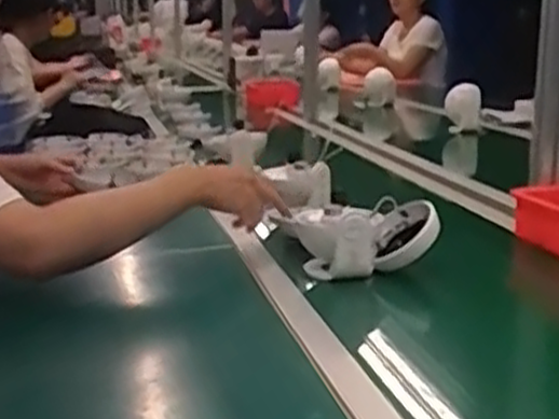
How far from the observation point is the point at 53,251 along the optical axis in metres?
1.070

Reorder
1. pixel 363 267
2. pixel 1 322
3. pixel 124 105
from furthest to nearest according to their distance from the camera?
pixel 124 105 → pixel 363 267 → pixel 1 322

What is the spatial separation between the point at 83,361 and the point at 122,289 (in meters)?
0.328

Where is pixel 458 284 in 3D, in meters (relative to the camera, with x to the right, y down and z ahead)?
(0.267, 0.113, 1.297)

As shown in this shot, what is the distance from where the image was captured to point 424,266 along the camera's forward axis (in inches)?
50.71

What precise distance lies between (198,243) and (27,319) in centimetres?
34.6

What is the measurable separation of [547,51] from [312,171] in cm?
40.5

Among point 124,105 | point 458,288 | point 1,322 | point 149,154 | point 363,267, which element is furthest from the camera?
point 124,105

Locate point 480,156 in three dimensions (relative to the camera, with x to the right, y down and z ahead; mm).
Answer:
(574, -151, 2479)

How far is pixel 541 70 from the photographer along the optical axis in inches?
52.32

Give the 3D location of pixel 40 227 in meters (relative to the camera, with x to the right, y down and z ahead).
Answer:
(-0.289, 0.022, 1.040)

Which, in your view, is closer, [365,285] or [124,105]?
[365,285]

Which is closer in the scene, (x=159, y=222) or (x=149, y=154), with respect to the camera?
(x=159, y=222)

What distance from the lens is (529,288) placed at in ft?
4.070

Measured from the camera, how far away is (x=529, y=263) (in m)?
1.239

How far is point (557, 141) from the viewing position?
4.514 feet

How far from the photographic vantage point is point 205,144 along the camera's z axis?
2.016 m

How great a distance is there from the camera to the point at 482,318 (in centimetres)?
128.1

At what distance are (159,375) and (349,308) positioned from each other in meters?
0.353

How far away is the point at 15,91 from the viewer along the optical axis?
2418 mm

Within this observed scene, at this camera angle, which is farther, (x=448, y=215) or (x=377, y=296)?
(x=448, y=215)

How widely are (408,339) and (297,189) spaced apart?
1.100 ft

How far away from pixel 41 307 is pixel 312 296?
0.341 metres
